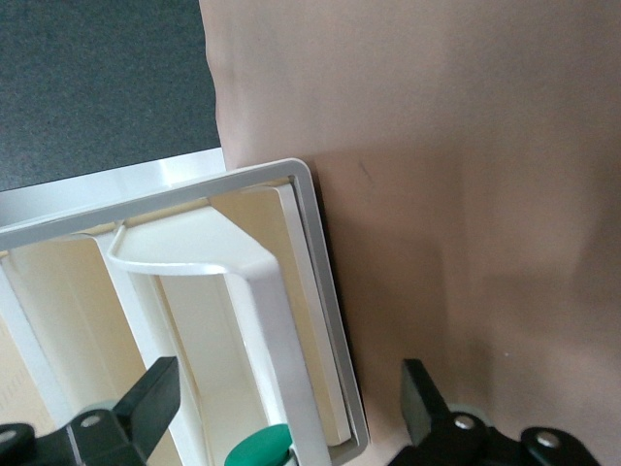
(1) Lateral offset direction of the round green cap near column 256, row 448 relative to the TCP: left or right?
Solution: Left.
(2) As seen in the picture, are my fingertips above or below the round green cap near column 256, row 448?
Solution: Above.
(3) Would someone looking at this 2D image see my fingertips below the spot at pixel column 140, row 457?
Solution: No.
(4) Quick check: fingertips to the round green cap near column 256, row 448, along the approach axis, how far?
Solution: Around 2.4 centimeters.
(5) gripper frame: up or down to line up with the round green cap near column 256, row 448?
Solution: Down.
